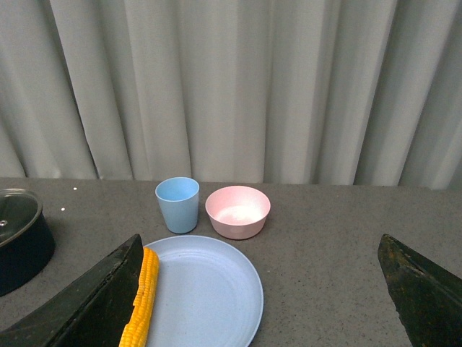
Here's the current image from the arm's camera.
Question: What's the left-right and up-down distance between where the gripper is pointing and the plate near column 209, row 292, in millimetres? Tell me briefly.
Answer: Just 40 mm left and 283 mm down.

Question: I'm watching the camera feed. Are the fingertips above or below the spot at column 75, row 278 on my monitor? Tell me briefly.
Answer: The fingertips appear above the spot at column 75, row 278 in the camera image.

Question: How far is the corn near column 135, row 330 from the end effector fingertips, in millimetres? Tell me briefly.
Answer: 295 mm.

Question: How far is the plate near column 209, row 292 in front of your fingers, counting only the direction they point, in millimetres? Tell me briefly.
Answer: 200 mm forward.

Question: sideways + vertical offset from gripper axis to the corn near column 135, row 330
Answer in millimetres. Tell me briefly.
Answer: Go 118 mm left and 244 mm down.

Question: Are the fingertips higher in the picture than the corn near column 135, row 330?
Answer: Yes.

